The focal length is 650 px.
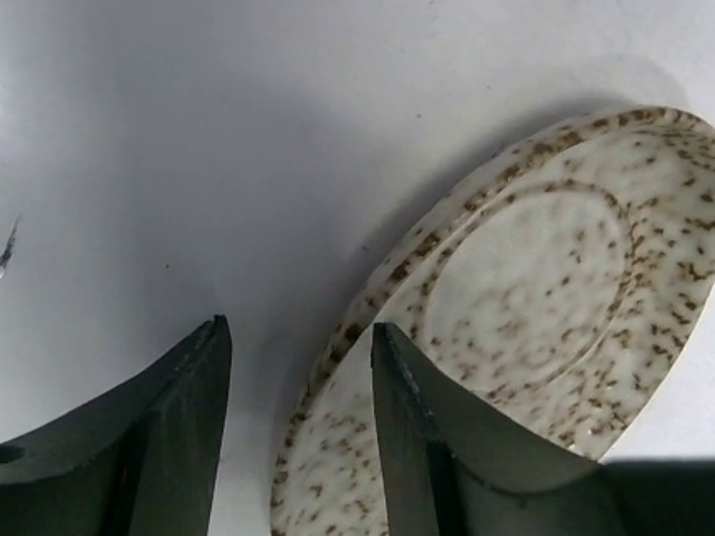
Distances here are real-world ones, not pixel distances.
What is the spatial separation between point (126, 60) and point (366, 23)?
0.05 metres

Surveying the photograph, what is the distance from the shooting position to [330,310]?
0.521 ft

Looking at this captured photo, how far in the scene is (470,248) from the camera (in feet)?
0.51

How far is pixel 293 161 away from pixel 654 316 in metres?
0.12

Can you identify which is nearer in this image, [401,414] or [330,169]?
[401,414]

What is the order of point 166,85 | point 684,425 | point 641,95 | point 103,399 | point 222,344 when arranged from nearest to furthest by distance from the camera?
1. point 103,399
2. point 166,85
3. point 222,344
4. point 641,95
5. point 684,425

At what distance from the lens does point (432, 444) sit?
8.0 centimetres

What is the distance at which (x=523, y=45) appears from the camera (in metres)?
0.14

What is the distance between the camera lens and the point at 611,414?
207 millimetres

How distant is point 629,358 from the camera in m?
0.20

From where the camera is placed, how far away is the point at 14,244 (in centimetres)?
12.3

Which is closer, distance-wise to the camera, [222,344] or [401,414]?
[401,414]

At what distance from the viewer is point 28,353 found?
13.6cm

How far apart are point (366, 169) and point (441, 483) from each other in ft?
0.29

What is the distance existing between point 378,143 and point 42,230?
71 millimetres

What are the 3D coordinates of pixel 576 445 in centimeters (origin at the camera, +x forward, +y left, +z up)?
(21.1, -7.0, -5.7)

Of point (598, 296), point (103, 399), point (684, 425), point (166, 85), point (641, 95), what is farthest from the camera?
point (684, 425)

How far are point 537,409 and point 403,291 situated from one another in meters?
0.07

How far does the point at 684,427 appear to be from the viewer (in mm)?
245

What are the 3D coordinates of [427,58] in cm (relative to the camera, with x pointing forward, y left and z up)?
(13.5, -1.5, 4.4)

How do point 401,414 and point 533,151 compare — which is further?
point 533,151

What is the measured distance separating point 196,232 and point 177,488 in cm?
5.6

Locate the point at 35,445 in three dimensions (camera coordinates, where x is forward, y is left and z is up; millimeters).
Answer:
(77, 39, -22)
